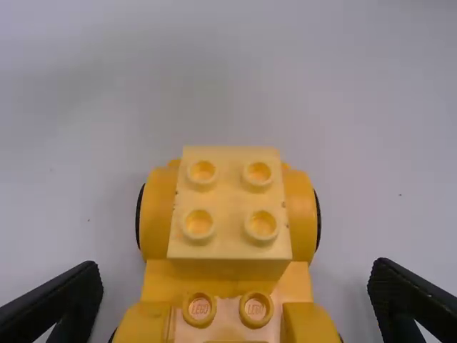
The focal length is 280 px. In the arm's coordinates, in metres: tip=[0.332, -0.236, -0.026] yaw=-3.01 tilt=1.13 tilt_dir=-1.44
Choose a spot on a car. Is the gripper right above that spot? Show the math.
Car: pixel (227, 270)
Going straight down, the gripper lands at: (236, 275)
Gap right in the picture ≈ -0.002 m
Gap up in the picture ≈ -0.005 m
Picture right, in the arm's axes = (cos(yaw), sin(yaw)) = (cos(-3.01), sin(-3.01)) = (-0.991, -0.131)
Picture up, in the arm's axes = (-sin(yaw), cos(yaw)) = (0.131, -0.991)
Move = gap right × picture right + gap up × picture up = -0.002 × (-0.991, -0.131) + (-0.005) × (0.131, -0.991) = (0.001, 0.005) m
Goal = tip + move = (0.332, -0.236) + (0.001, 0.005) = (0.333, -0.231) m
Length of the move = √(0.001² + 0.005²) = 0.005 m
Lined up (within 0.02 m)? 0.005 < 0.02, so yes
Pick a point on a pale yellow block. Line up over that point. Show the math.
Pale yellow block: pixel (230, 204)
Going straight down, the gripper lands at: (236, 275)
Gap right in the picture ≈ -0.001 m
Gap up in the picture ≈ 0.011 m
Picture right, in the arm's axes = (cos(yaw), sin(yaw)) = (cos(-3.01), sin(-3.01)) = (-0.991, -0.131)
Picture up, in the arm's axes = (-sin(yaw), cos(yaw)) = (0.131, -0.991)
Move = gap right × picture right + gap up × picture up = -0.001 × (-0.991, -0.131) + 0.011 × (0.131, -0.991) = (0.002, -0.011) m
Goal = tip + move = (0.332, -0.236) + (0.002, -0.011) = (0.334, -0.247) m
Length of the move = √(0.002² + (-0.011)²) = 0.011 m
Lined up before moving (within 0.02 m)? 0.011 < 0.02, so yes
